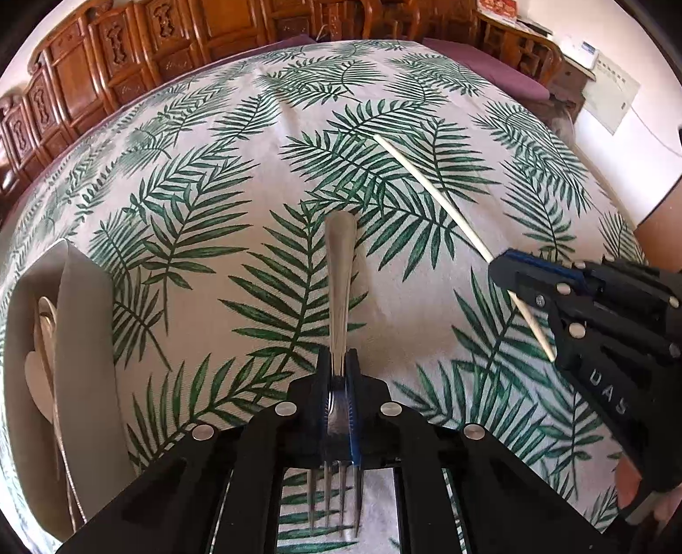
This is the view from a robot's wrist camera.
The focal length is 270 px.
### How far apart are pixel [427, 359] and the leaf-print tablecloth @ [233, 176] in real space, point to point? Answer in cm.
18.5 centimetres.

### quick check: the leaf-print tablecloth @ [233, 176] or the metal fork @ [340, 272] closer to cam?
The metal fork.

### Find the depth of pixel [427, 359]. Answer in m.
0.126 metres.

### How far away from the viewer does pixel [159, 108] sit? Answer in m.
0.286 metres.

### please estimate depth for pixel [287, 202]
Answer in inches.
6.8 inches.

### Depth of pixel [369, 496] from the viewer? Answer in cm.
9.5 centimetres.

